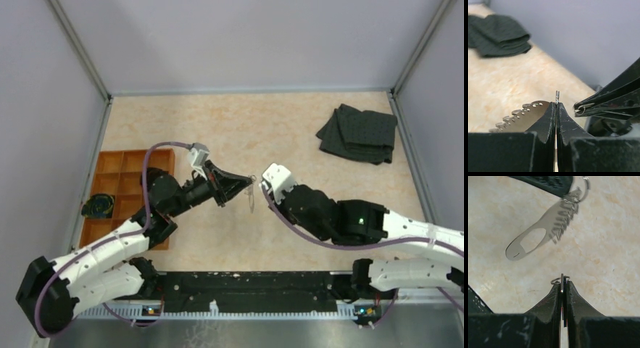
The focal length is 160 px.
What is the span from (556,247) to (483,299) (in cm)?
20.3

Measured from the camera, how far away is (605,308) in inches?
16.20

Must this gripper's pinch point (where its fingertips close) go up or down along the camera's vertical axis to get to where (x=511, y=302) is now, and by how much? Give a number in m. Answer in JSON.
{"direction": "down", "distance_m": 0.071}

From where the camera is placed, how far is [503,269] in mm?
367

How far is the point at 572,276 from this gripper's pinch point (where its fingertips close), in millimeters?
258

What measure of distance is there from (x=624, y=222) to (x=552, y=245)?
0.802 ft

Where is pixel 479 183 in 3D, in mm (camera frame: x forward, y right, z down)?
(381, -174, -184)

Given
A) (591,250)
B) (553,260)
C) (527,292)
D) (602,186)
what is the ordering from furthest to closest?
1. (602,186)
2. (591,250)
3. (553,260)
4. (527,292)

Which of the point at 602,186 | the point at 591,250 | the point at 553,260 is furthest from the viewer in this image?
the point at 602,186

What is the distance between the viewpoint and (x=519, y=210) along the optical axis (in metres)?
0.394

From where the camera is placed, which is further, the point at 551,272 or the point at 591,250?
the point at 591,250

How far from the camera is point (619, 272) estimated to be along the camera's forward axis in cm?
43.8

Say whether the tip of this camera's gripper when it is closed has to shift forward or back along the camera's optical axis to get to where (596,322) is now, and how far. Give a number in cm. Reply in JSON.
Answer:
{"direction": "back", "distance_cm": 11.7}

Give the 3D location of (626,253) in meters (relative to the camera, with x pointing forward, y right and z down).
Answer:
(0.452, 0.221, -0.026)

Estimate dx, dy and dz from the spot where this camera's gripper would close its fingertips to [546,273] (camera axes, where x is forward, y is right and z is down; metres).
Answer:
(0.240, -0.028, 0.007)

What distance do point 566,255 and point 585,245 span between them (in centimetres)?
6.4

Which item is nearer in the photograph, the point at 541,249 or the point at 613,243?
the point at 541,249

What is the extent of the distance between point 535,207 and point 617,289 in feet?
1.043

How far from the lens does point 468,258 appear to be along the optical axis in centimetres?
35.4

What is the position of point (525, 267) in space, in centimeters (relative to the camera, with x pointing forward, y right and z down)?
(37.9, -6.7, 1.4)

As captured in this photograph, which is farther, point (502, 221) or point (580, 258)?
point (580, 258)

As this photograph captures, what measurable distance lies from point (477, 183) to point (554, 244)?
0.229m

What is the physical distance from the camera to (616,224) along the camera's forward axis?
45.8 centimetres

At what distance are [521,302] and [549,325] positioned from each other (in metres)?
0.341

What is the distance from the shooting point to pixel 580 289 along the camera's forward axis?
1.321 feet

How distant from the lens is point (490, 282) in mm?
357

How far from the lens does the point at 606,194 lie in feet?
1.526
